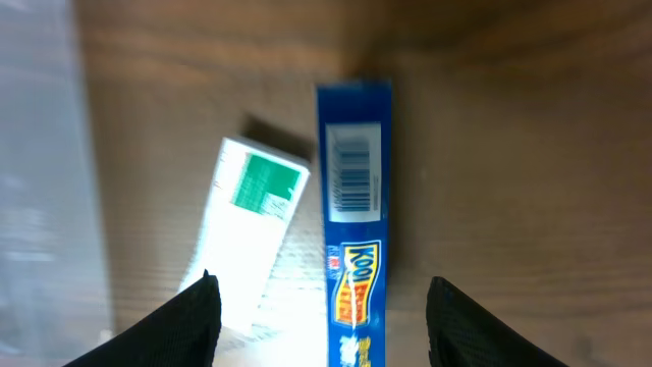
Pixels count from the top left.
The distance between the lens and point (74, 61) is 20.9 cm.
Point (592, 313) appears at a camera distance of 22.8 cm.
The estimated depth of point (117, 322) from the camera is 25.2 cm.
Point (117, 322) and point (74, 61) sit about 19.0 cm from each other.
